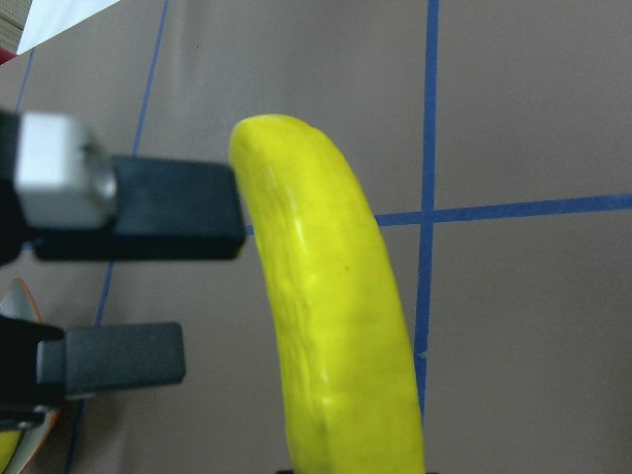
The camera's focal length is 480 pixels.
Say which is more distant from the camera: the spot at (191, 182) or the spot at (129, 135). spot at (129, 135)
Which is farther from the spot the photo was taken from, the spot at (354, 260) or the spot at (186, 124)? spot at (186, 124)
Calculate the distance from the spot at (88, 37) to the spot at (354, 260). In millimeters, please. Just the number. 840
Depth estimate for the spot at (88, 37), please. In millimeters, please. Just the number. 781
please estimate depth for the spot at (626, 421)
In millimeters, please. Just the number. 267
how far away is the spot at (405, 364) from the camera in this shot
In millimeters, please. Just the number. 111
